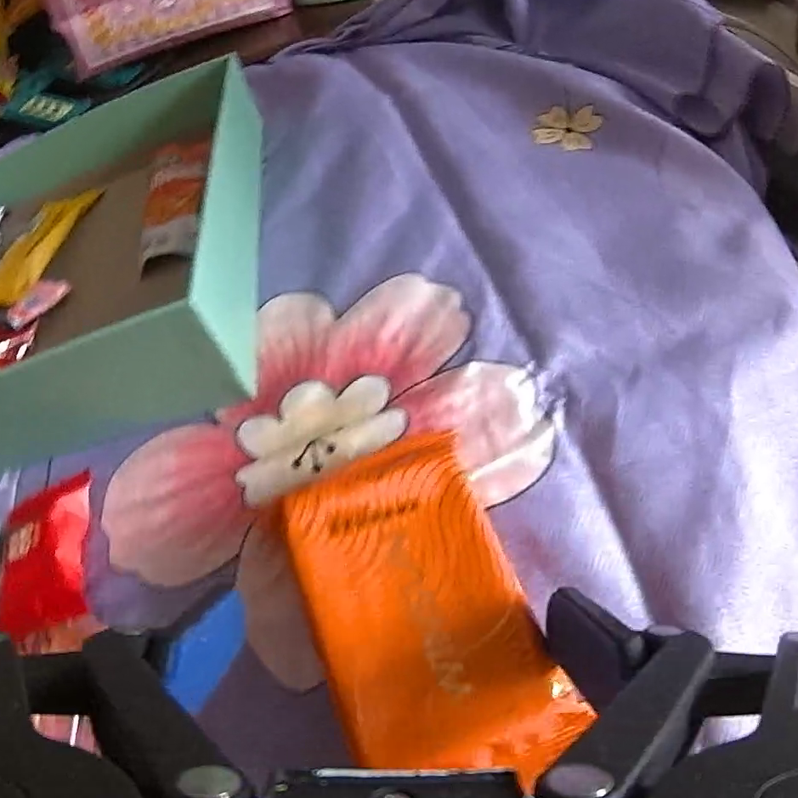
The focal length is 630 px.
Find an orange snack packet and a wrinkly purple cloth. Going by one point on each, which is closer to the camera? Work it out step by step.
Orange snack packet: at (441, 671), depth ~ 13.2 cm
Wrinkly purple cloth: at (724, 491), depth ~ 18.1 cm
Depths: 13.2 < 18.1
Answer: orange snack packet
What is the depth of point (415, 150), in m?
0.310
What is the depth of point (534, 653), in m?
0.131
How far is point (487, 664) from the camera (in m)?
0.131
